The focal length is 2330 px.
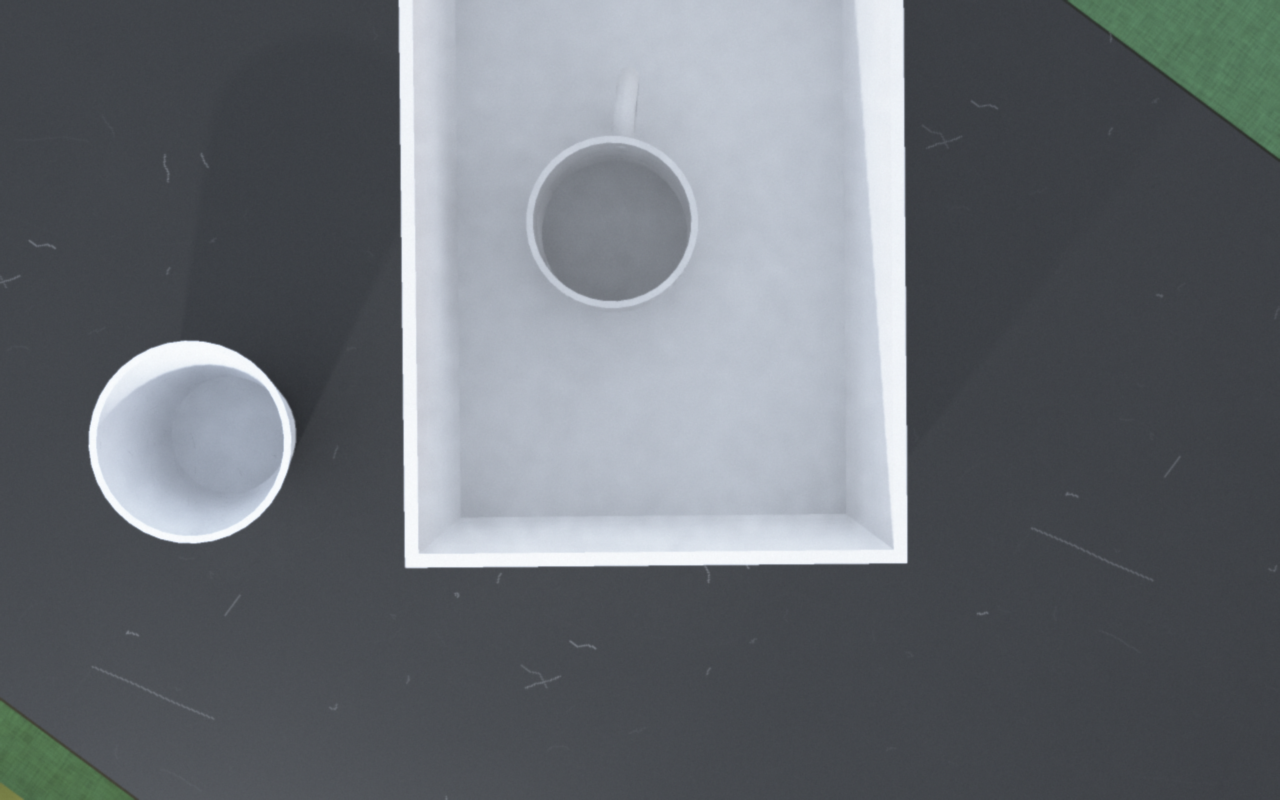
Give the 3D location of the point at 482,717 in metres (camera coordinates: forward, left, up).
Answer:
(1.149, 0.078, -0.157)

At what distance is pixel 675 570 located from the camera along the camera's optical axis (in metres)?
1.147

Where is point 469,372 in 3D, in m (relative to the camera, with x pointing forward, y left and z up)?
(1.143, 0.084, 0.014)

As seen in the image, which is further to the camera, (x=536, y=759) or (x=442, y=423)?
(x=536, y=759)

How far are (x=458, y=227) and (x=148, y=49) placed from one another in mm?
176

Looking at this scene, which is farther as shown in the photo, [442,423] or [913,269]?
[913,269]

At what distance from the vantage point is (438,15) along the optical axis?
41.07 inches

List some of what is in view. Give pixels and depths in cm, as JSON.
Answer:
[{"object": "cup", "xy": [191, 441], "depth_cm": 114.2}]

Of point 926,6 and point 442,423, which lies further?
point 926,6

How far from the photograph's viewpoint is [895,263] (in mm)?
925

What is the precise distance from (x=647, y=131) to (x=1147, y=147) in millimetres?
246

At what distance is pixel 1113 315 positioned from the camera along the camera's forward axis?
1145 millimetres

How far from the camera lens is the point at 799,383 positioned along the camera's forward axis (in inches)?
44.98

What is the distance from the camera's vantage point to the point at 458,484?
113.2cm

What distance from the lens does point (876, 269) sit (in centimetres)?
98.6

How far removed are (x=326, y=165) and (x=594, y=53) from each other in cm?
14.3

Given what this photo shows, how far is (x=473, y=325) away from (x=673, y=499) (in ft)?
0.427

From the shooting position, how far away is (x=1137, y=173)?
1144 millimetres
